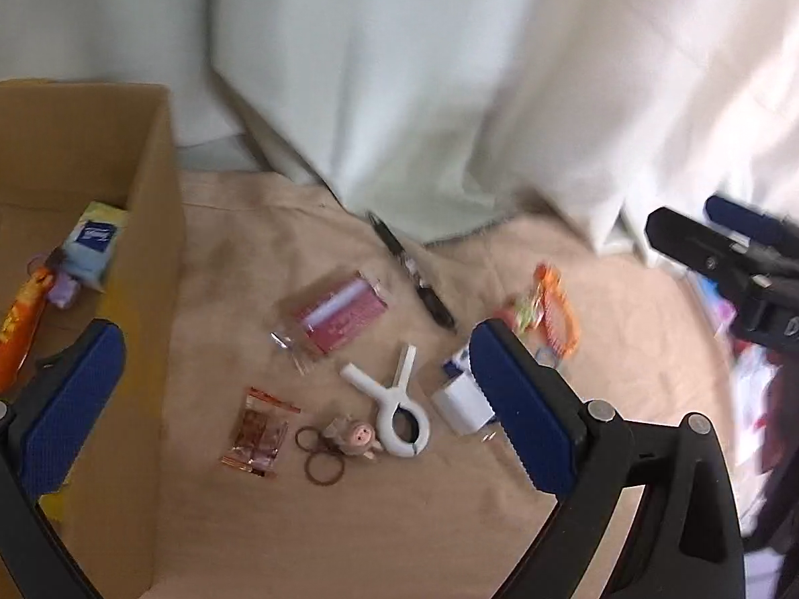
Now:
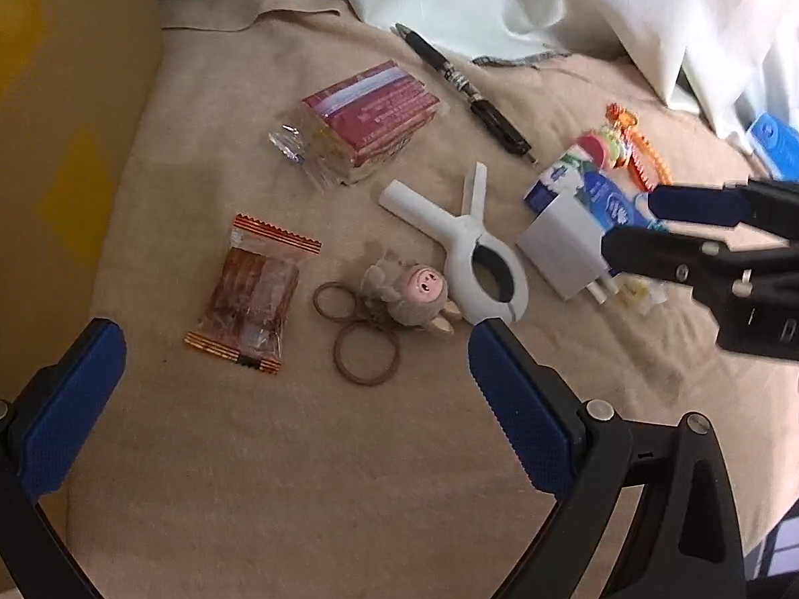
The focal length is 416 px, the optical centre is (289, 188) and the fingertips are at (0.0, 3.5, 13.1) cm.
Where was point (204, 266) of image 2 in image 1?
[229, 416]
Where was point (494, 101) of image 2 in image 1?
[435, 283]
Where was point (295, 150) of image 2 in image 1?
[286, 343]
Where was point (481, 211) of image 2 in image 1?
[406, 382]
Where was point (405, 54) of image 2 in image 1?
[372, 240]
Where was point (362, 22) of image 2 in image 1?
[341, 208]
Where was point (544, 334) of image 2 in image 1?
[440, 457]
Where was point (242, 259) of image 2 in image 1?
[253, 416]
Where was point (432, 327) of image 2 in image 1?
[363, 456]
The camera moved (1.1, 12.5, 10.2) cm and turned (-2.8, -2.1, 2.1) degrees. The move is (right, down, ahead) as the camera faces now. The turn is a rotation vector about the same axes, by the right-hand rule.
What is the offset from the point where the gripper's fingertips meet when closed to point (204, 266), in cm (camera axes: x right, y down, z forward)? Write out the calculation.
In image 1: (229, 416)
Lens distortion: too large to triangulate
Depth ≈ 19.0 cm
Right of the camera ≈ -4.0 cm
Down from the camera ≈ 3.7 cm
Offset = (right, down, depth) - fingertips = (-4.0, 3.7, 19.0) - (0.0, 3.5, 13.1) = (-4.0, 0.2, 5.9) cm
Is that point where the fingertips would close? no
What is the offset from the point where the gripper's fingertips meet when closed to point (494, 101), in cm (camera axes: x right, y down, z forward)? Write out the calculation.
In image 1: (435, 283)
Lens distortion: too large to triangulate
Depth ≈ 26.3 cm
Right of the camera ≈ 14.4 cm
Down from the camera ≈ -6.2 cm
Offset = (right, down, depth) - fingertips = (14.4, -6.2, 26.3) - (0.0, 3.5, 13.1) = (14.4, -9.7, 13.2) cm
Is that point where the fingertips would close? no
